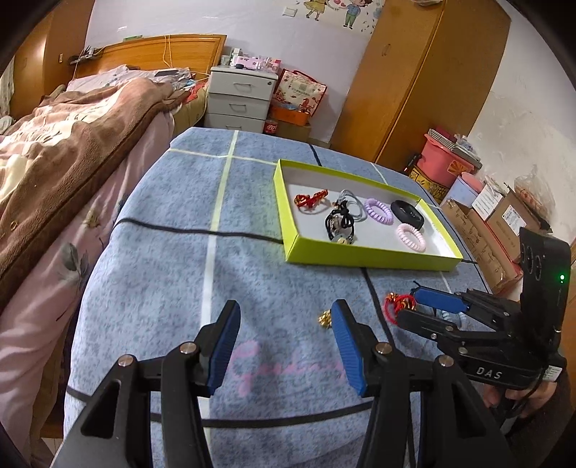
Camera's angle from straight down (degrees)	49
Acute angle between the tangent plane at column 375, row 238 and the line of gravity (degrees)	88
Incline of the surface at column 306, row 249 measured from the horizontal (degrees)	89
